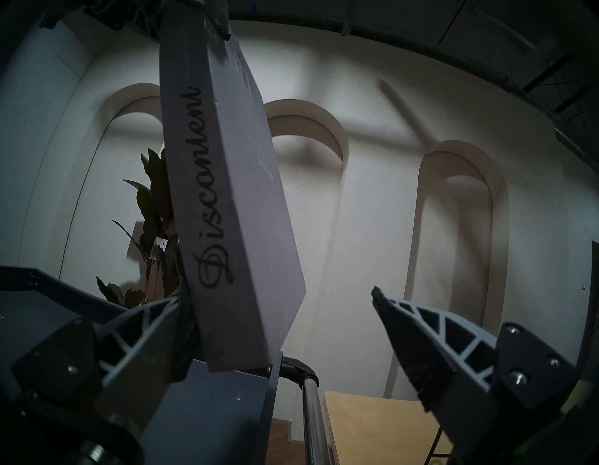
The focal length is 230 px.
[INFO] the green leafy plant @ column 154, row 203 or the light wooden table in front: light wooden table
